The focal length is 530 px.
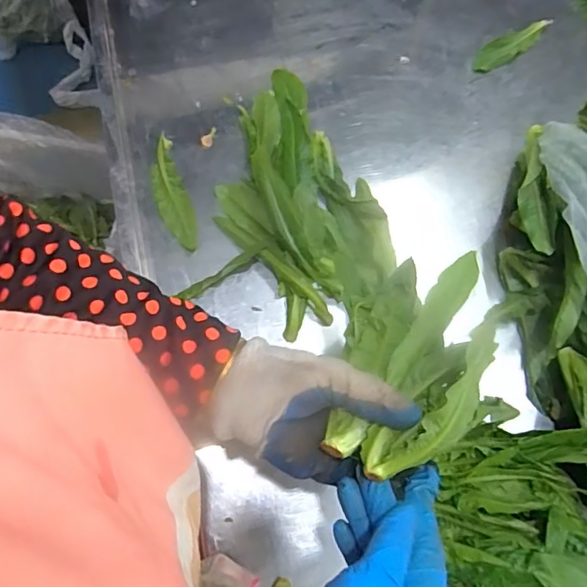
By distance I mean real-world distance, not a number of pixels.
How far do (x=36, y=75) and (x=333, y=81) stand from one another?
141.3 centimetres

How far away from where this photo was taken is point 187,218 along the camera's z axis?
578 mm

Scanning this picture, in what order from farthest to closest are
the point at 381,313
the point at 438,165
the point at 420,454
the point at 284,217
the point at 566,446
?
1. the point at 438,165
2. the point at 284,217
3. the point at 566,446
4. the point at 381,313
5. the point at 420,454

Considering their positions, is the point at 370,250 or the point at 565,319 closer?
the point at 565,319

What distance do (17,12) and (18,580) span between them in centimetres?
187.2

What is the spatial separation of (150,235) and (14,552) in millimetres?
449

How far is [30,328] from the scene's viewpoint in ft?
0.662

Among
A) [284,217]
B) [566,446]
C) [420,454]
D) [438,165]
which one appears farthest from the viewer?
[438,165]

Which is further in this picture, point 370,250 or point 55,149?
point 55,149

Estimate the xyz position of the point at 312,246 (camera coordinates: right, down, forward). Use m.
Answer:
(0.019, -0.048, 0.537)

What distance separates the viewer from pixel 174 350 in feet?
1.120

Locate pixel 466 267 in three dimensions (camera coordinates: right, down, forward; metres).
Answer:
(0.140, -0.021, 0.426)

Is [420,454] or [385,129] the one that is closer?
[420,454]

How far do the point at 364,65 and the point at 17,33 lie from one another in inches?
57.31

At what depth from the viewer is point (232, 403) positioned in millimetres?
337

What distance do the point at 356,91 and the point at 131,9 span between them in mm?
311

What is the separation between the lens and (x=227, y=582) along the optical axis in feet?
1.338

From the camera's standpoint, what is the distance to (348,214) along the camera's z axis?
582 mm

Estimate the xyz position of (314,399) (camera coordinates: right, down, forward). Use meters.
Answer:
(0.013, 0.068, 0.339)

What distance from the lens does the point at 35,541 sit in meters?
0.164

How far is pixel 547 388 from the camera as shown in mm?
523

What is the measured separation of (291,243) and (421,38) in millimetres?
351

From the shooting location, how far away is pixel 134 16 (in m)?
0.675
